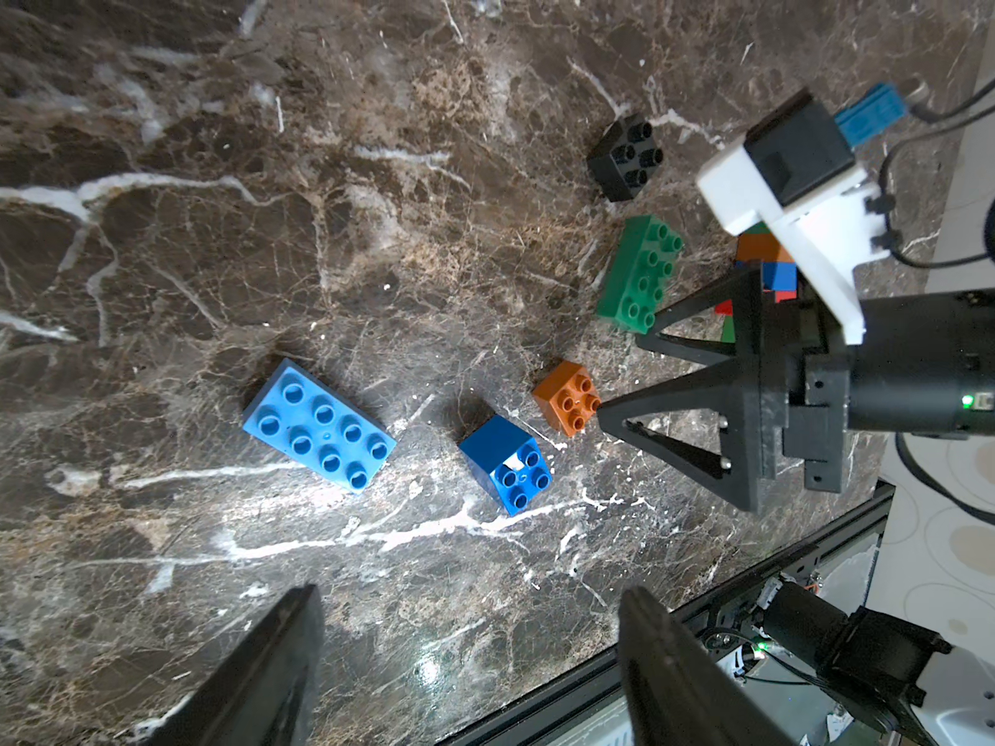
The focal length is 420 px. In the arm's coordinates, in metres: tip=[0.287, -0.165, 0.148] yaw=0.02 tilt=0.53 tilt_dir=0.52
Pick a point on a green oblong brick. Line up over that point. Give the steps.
Green oblong brick: at (639, 273)
Where the gripper would land: (353, 436)
Offset right in the image ≈ 0.185 m
Offset up in the image ≈ 0.068 m
Image right, in the arm's axes = (cos(yaw), sin(yaw)) = (cos(0.02), sin(0.02)) = (1.000, 0.020)
Image up, in the arm's axes = (-sin(yaw), cos(yaw)) = (-0.020, 1.000)
Move = offset right · image right + offset up · image up = 0.185 · (1.000, 0.020) + 0.068 · (-0.020, 1.000) = (0.184, 0.072) m
New position = tip + move = (0.287, -0.165) + (0.184, 0.072) = (0.471, -0.093) m
Distance to move = √(0.184² + 0.072²) = 0.198 m
Lined up to begin with (within 0.02 m)? 0.198 ≥ 0.02, so no
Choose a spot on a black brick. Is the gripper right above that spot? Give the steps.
Black brick: at (624, 159)
Where the gripper would land: (353, 436)
Offset right in the image ≈ 0.159 m
Offset up in the image ≈ 0.127 m
Image right, in the arm's axes = (cos(yaw), sin(yaw)) = (cos(0.02), sin(0.02)) = (1.000, 0.020)
Image up, in the arm's axes = (-sin(yaw), cos(yaw)) = (-0.020, 1.000)
Move = offset right · image right + offset up · image up = 0.159 · (1.000, 0.020) + 0.127 · (-0.020, 1.000) = (0.156, 0.130) m
New position = tip + move = (0.287, -0.165) + (0.156, 0.130) = (0.443, -0.035) m
Distance to move = √(0.156² + 0.130²) = 0.203 m
Lined up (within 0.02 m)? 0.203 ≥ 0.02, so no
